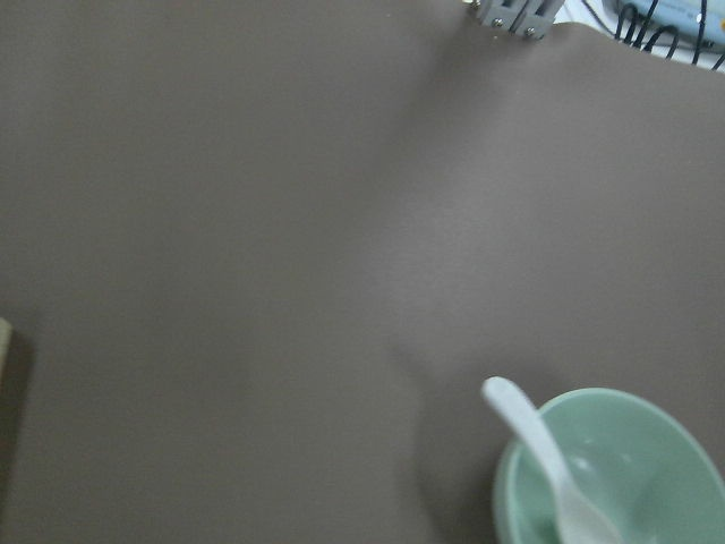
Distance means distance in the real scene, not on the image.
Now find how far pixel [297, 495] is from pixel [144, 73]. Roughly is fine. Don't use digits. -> Twenty-nine centimetres.
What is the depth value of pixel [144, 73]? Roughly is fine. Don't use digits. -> Thirty-six centimetres.
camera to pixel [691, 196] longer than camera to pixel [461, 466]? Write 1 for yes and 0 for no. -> 1
